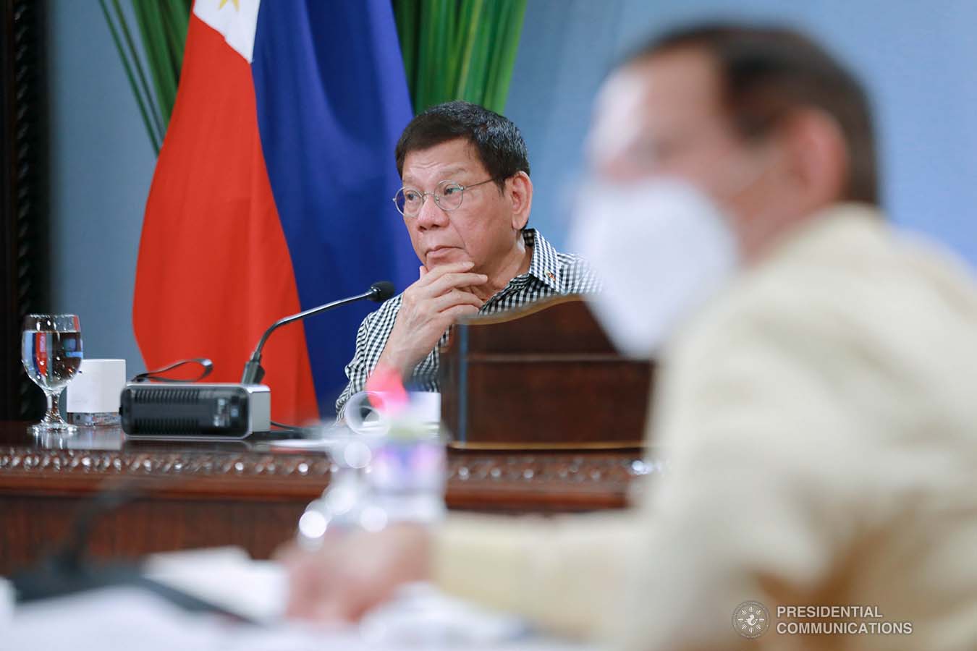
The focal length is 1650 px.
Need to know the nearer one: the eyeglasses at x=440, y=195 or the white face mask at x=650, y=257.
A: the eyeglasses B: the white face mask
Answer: B
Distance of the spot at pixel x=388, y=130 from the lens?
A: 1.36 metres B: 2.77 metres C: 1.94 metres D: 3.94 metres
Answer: B
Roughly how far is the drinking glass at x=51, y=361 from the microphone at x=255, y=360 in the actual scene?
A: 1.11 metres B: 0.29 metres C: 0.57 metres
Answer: B
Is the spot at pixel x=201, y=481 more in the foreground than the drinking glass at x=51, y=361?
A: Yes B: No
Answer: A
